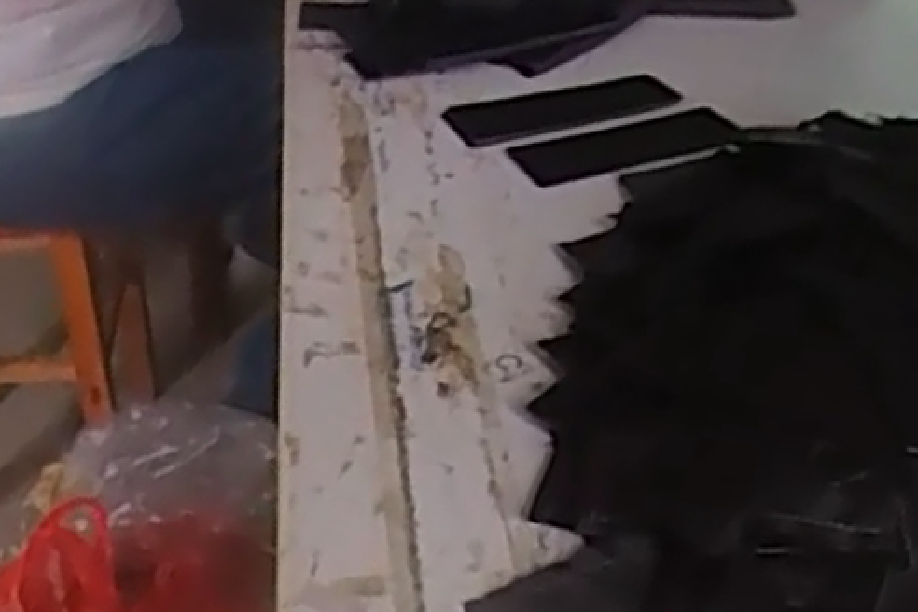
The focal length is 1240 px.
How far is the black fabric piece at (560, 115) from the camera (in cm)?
80.4
